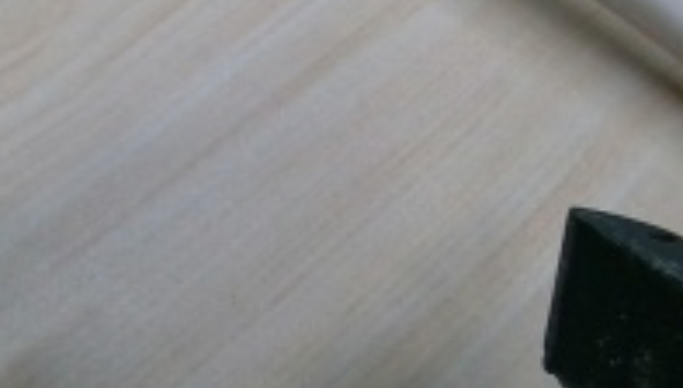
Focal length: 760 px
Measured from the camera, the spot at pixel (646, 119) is 6 inches away.
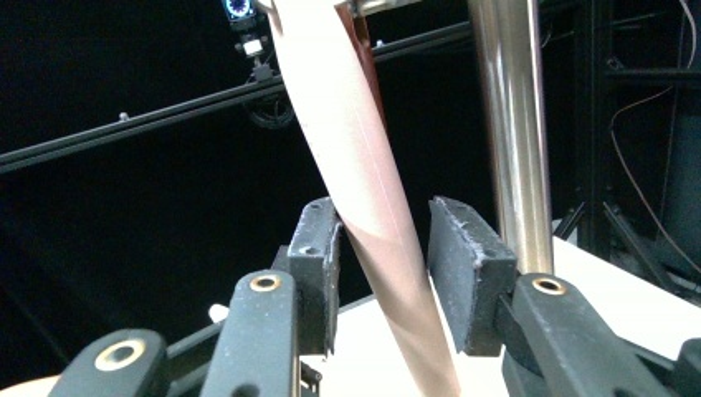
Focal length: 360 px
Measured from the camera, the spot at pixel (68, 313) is 42 inches away.
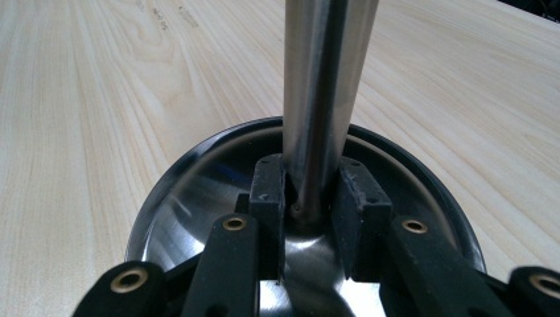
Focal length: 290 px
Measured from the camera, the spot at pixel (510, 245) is 5 inches away.
